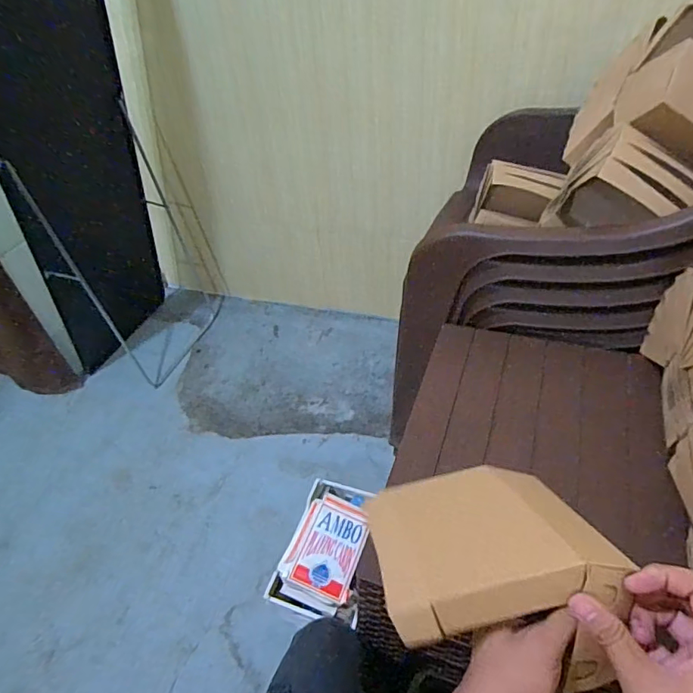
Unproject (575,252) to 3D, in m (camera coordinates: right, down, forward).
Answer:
(0.348, -0.143, 0.760)

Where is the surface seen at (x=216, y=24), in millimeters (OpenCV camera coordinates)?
(-358, -880, 1360)

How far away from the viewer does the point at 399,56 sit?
1240 millimetres

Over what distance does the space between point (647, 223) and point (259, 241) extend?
1.41 meters

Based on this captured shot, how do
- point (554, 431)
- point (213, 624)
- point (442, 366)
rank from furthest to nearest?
point (213, 624) > point (442, 366) > point (554, 431)

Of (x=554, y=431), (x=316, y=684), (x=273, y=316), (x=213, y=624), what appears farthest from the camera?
(x=273, y=316)

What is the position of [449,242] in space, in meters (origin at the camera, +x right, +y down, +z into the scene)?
(0.171, -0.173, 0.827)

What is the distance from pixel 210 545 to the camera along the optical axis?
3.838 feet

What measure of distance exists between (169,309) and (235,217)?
449 millimetres

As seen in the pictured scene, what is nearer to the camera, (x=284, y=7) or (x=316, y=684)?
(x=316, y=684)

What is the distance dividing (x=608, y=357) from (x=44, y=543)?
133.0cm

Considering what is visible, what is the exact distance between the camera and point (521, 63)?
1154 mm

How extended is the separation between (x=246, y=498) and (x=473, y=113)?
1.14 metres

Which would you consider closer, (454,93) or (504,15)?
(504,15)

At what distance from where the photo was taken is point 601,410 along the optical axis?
676 millimetres

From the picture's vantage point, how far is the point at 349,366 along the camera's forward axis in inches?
62.97

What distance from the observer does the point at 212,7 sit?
1334mm

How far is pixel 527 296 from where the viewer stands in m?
0.80

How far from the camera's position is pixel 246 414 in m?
1.46

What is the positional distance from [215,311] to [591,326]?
1463 millimetres

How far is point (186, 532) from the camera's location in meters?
1.19

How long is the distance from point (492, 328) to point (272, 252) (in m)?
1.21

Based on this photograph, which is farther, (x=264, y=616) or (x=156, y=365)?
(x=156, y=365)
